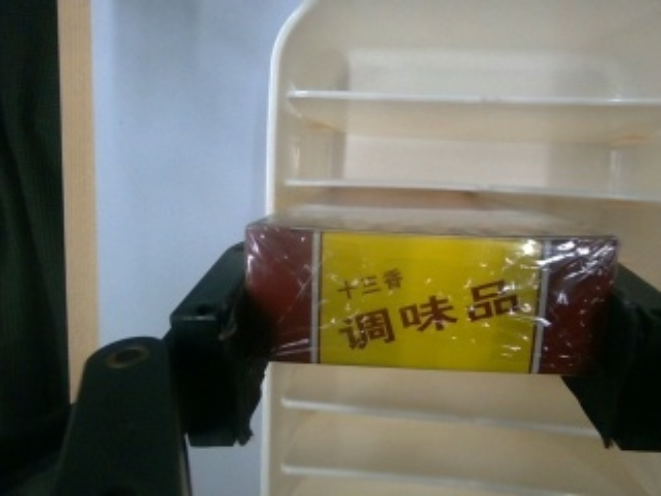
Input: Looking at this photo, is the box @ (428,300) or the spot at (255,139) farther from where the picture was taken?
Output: the spot at (255,139)
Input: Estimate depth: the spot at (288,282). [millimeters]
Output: about 66 millimeters
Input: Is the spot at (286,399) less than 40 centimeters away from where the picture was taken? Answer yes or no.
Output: yes
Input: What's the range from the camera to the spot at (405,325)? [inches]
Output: about 2.6 inches
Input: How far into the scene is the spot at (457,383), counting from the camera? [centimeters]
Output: about 20.5 centimeters
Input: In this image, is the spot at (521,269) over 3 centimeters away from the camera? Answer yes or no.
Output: yes
